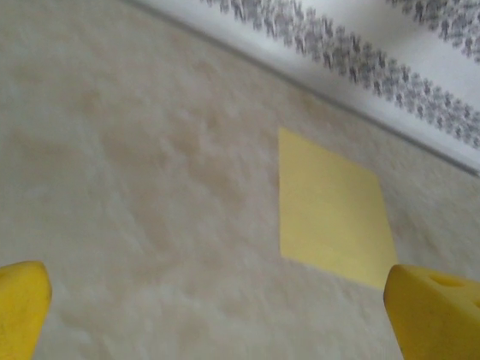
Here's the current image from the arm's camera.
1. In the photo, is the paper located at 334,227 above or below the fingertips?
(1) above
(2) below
1
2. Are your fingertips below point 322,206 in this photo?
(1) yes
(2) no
1
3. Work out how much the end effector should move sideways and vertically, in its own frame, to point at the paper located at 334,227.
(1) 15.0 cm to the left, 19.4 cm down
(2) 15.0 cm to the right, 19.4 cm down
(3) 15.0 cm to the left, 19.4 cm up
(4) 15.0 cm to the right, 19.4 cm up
2
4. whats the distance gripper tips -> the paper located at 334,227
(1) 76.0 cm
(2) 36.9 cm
2
